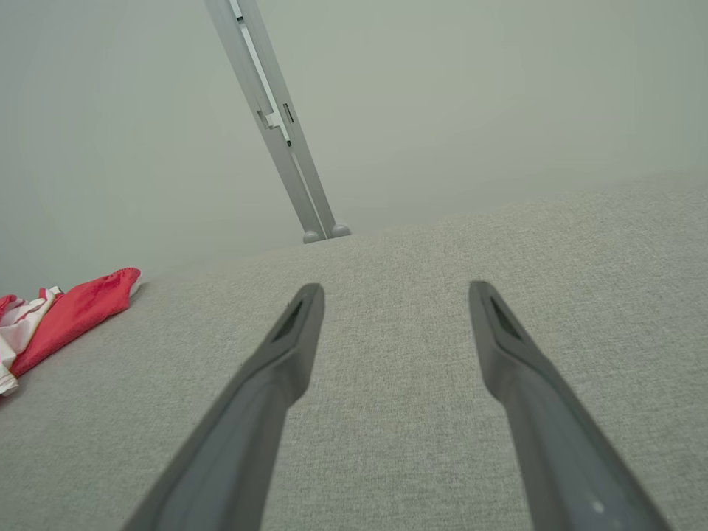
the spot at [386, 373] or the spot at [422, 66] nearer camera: the spot at [386, 373]
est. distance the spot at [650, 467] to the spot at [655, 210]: 26.5 centimetres
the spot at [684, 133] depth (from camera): 63.7 centimetres
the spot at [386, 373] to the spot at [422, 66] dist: 58.0 centimetres
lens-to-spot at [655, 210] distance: 32.0 centimetres
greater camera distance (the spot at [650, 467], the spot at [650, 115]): the spot at [650, 115]
